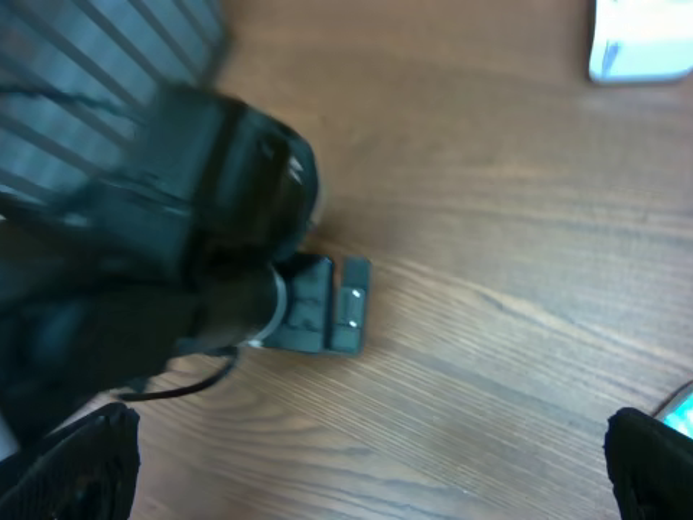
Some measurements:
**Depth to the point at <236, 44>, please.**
57.1 cm

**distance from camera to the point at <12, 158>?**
35.8 cm

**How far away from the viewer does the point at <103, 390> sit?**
17.3 cm

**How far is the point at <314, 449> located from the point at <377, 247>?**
19.0 cm

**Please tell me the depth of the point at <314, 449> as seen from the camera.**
41.4 cm

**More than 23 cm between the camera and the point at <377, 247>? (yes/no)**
Yes

